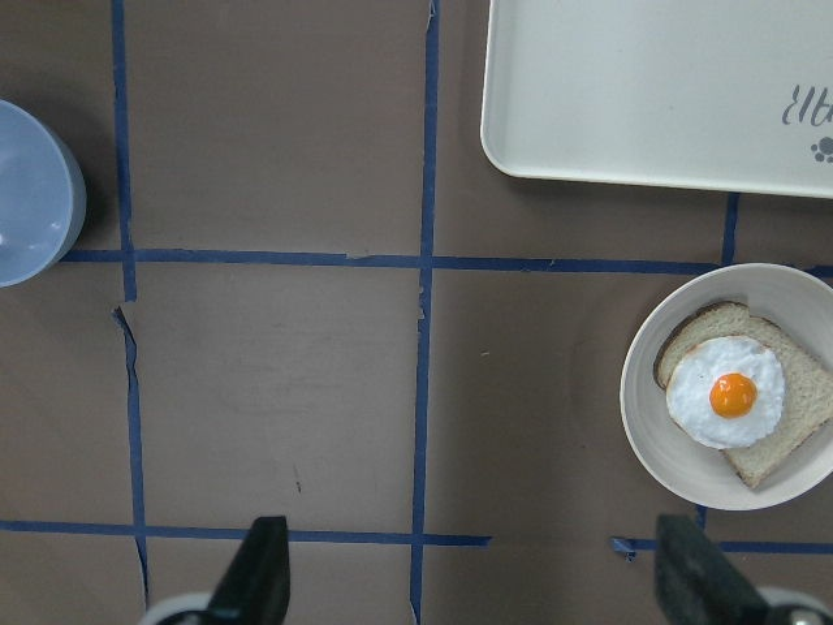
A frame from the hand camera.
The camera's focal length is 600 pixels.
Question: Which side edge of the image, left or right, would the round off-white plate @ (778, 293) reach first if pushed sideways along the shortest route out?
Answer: right

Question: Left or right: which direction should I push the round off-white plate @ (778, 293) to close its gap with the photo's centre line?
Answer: left

